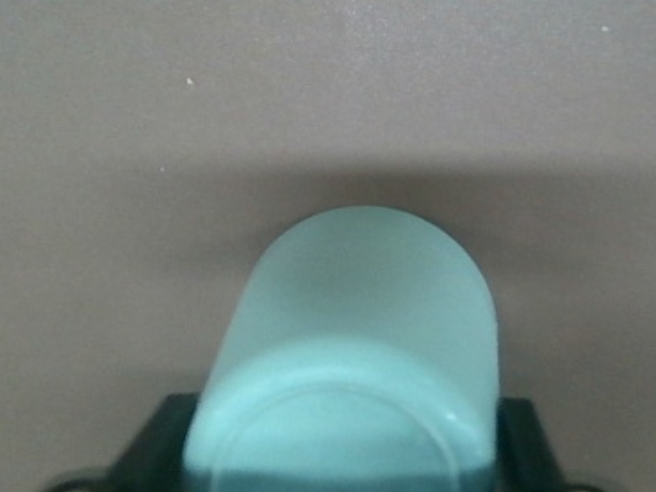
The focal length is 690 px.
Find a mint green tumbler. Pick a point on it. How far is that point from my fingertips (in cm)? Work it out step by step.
Where the fingertips would meet: at (354, 430), depth ~ 16.4 cm
Mint green tumbler: at (337, 460), depth ~ 12.0 cm
Forward = object depth - fingertip depth = 12.0 - 16.4 = -4.4 cm
Right of the fingertips ~ 0.0 cm
Down from the fingertips ~ -1.1 cm
Distance = sqrt(forward**2 + right**2 + down**2) = sqrt((-4.4)**2 + 0.0**2 + (-1.1)**2) = 4.5 cm
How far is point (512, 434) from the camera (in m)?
0.136
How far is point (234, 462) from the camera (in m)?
0.120
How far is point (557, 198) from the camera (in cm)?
19.2
